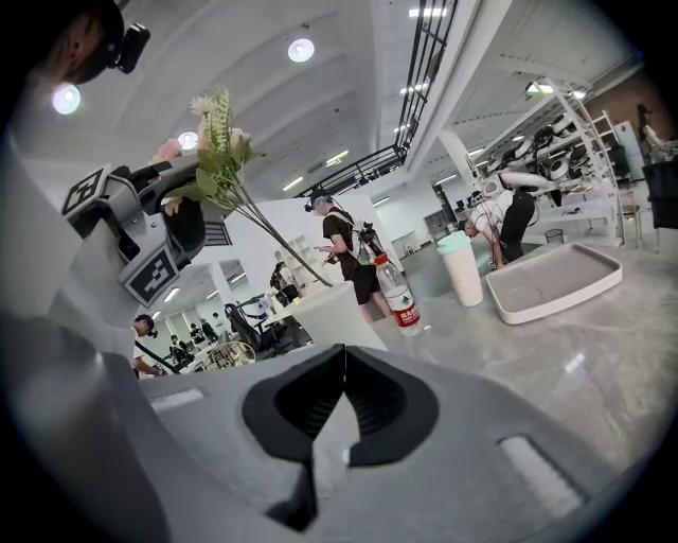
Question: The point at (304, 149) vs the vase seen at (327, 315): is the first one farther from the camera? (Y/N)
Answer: Y.

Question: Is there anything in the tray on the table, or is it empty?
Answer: The tray looks empty.

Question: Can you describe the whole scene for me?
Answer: A fisheye view looks past a gripper at a grey tabletop holding a white vase of flowers, a bottle with a red cap, a pale tumbler with a mint-coloured lid and a shallow tray. Behind it, several people are busy in a big white hall with bright ceiling lights. One of them stands wearing a backpack-like rig, and another is bending over.

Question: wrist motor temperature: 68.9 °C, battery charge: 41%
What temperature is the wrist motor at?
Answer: 68.9 °C

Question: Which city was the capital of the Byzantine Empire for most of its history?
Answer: Constantinople

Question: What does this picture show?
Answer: It shows a robotic gripper in front of a shiny tabletop with flowers in a white vase, a red-capped bottle, a tumbler and a tray, in a large indoor workspace.

